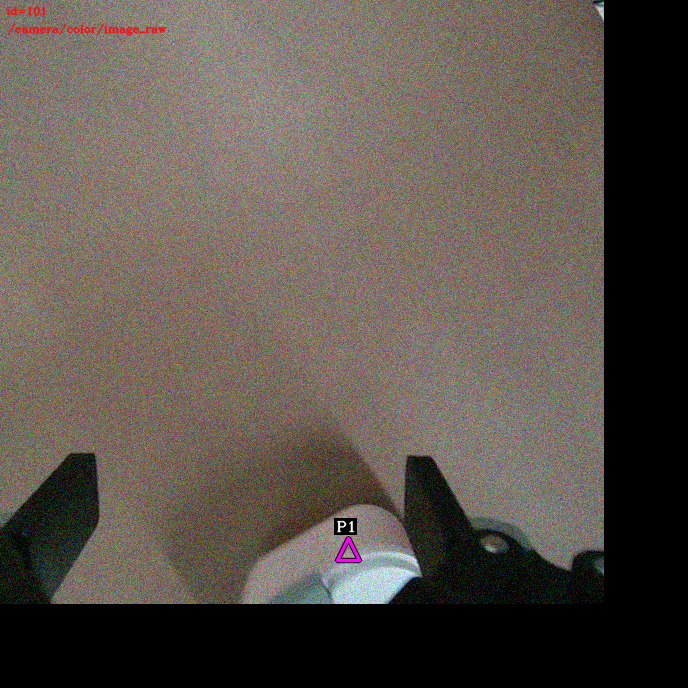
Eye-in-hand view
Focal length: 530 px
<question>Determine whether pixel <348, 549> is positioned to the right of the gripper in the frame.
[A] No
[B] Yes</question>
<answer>[B]</answer>
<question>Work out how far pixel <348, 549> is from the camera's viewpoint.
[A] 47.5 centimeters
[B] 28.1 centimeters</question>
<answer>[A]</answer>
